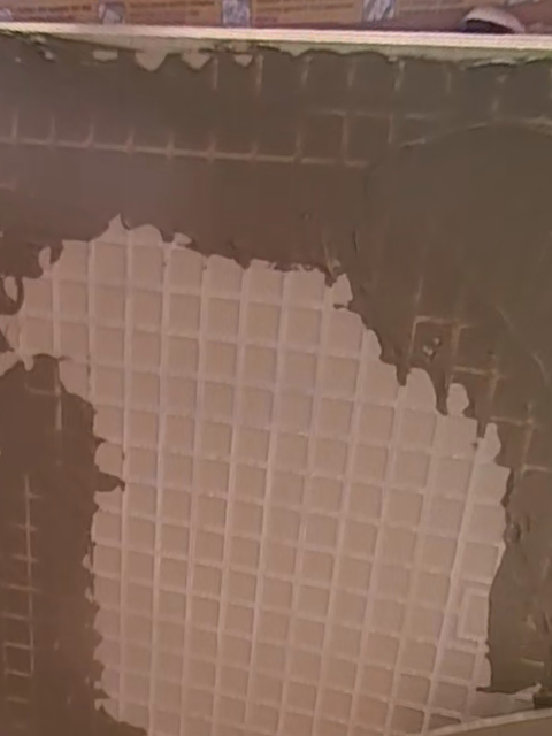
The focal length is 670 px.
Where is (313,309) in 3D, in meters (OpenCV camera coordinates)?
(0.022, -0.029, 0.394)

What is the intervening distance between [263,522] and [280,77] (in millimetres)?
247

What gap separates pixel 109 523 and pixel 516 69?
0.349 metres

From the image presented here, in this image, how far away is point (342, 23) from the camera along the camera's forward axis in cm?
40.4

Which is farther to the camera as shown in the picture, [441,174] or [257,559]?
[257,559]

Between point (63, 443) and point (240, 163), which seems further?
point (63, 443)

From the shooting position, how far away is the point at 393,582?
1.297 feet

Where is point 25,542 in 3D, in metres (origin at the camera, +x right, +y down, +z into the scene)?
(-0.178, 0.126, 0.465)

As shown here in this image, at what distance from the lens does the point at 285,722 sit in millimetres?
425

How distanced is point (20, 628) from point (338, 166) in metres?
0.384

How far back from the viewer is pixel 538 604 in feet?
1.222

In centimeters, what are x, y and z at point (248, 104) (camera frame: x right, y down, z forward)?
(-1.3, -13.4, 39.4)

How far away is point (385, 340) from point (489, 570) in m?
0.149

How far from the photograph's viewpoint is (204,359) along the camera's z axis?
415 millimetres

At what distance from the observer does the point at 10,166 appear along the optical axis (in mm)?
431

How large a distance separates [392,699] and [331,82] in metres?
0.362

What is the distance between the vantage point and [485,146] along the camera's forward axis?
0.362 metres

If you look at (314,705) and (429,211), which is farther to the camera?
(314,705)

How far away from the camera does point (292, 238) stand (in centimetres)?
39.1

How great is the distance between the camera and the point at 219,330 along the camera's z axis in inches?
16.16

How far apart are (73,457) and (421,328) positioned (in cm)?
23.9
